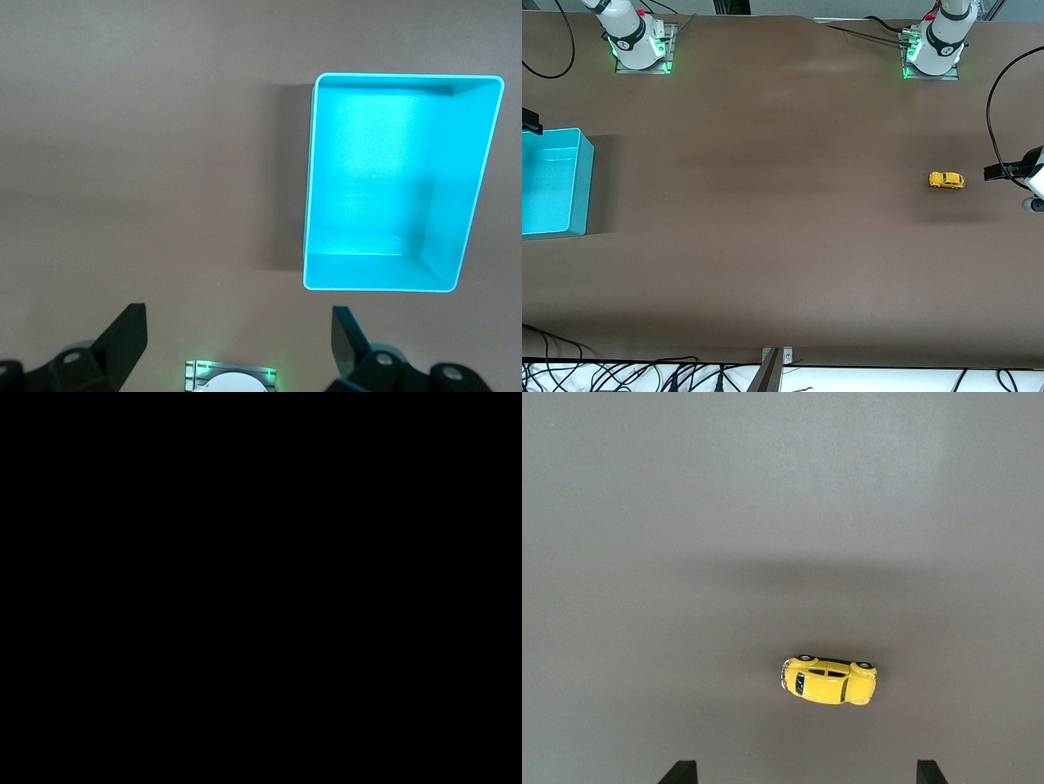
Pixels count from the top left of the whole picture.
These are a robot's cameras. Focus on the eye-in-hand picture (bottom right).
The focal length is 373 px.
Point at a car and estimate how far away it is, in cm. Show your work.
Location: (827, 681)
Edge pixels: (781, 675), (875, 687)
Size in pixels = √((875 − 781)² + (687 − 675)²) = 95 px
Physical size ≈ 10.7 cm
Depth = focal length × physical size ÷ size in pixels = 373 × 10.7 ÷ 95 = 42.0 cm
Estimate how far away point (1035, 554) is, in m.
0.397
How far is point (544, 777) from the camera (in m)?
0.496
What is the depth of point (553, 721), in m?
0.468
